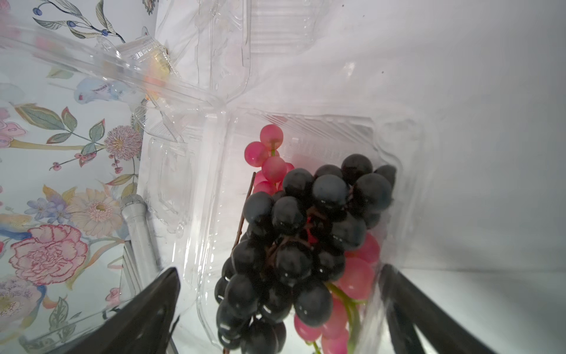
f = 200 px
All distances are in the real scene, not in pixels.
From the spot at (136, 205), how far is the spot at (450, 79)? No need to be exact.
Straight line: 53 centimeters.
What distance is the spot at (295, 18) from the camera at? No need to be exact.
Approximately 18 centimeters.
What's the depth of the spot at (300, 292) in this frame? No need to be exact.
The spot at (300, 292) sits about 9 centimeters away.
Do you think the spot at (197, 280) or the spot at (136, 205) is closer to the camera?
Pretty sure it's the spot at (197, 280).
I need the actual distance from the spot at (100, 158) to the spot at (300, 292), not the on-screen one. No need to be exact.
They're about 65 centimeters apart.
